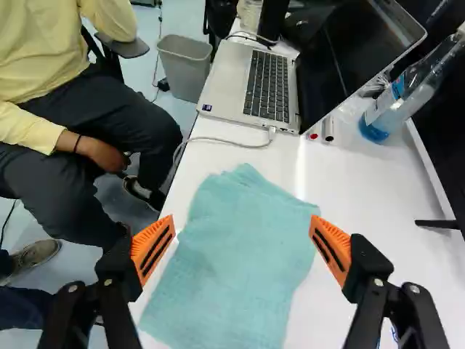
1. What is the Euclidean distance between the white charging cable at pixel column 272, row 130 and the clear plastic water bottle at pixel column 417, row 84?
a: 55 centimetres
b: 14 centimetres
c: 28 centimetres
c
